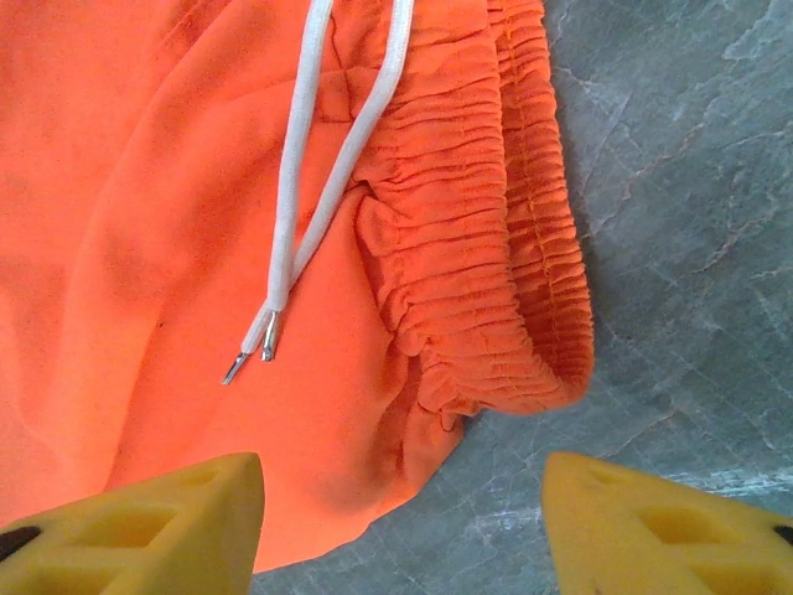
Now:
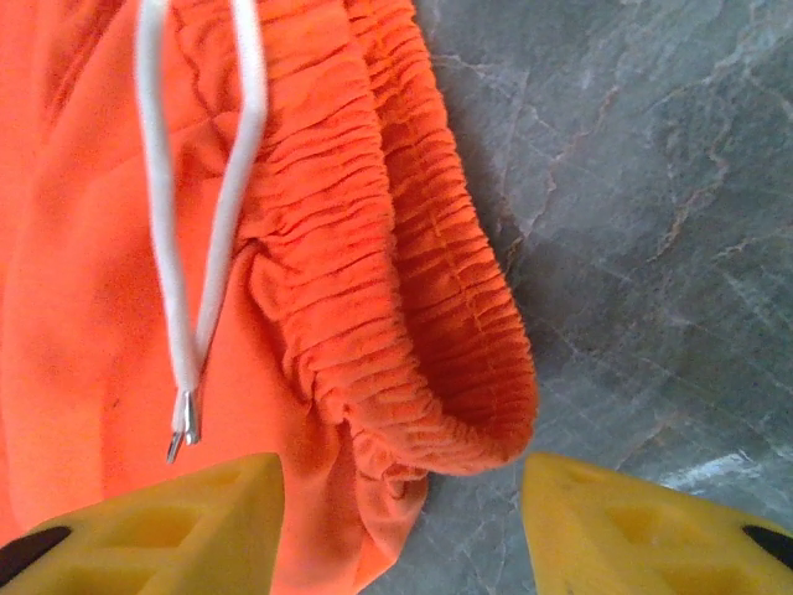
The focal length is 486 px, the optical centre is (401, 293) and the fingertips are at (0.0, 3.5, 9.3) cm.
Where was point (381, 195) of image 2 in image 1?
[498, 163]
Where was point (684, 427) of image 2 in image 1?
[694, 413]
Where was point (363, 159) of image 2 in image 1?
[485, 130]
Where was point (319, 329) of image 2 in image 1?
[424, 266]
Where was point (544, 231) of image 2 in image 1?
[611, 231]
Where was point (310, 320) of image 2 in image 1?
[416, 258]
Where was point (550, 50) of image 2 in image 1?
[653, 82]
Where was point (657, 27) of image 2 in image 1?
[747, 83]
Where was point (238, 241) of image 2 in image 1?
[352, 181]
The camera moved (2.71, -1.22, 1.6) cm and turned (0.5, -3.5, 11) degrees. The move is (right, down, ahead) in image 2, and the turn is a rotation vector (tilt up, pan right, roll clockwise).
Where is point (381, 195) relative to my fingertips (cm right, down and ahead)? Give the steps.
Same point in image 1: (498, 163)
Lens distortion: small
Corrected for the turn = (498, 163) rotated by (-0.5, 3.5, -11) degrees = (502, 147)
Disparity in x = 502 − 381 = 121 px
Pixels from centre = 502 − 401 = 101 px
Depth = (focal length × move right − pixels from centre × move ahead) ÷ disparity = (486 × 2.71 − 101 × 1.6) ÷ 121 = (1317.06 − 161.6) ÷ 121 = 1155.46 ÷ 121 = 9.5 cm
Right of the camera = (x − centre x) × depth ÷ focal length = (381 − 401) × 9.5 ÷ 486 = -0.4 cm
Down from the camera = (y − centre y) × depth ÷ focal length = (195 − 293) × 9.5 ÷ 486 = -1.9 cm
Offset = (right, down, depth) − fingertips = (-0.4, -1.9, 9.5) − (0.0, 3.5, 9.3) = (-0.4, -5.4, 0.2) cm
Between the fingers? no
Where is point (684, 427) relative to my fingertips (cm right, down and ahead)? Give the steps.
Same point in image 1: (694, 413)
Lens distortion: small
Corrected for the turn = (694, 413) rotated by (-0.5, 3.5, -11) degrees = (756, 359)
Disparity in x = 756 − 684 = 72 px
Pixels from centre = 756 − 401 = 355 px
Depth = (focal length × move right − pixels from centre × move ahead) ÷ disparity = (486 × 2.71 − 355 × 1.6) ÷ 72 = (1317.06 − 568) ÷ 72 = 749.06 ÷ 72 = 10.4 cm
Right of the camera = (x − centre x) × depth ÷ focal length = (684 − 401) × 10.4 ÷ 486 = 6.1 cm
Down from the camera = (y − centre y) × depth ÷ focal length = (427 − 293) × 10.4 ÷ 486 = 2.9 cm
Offset = (right, down, depth) − fingertips = (6.1, 2.9, 10.4) − (0.0, 3.5, 9.3) = (6.1, -0.6, 1.1) cm
Between the fingers? no
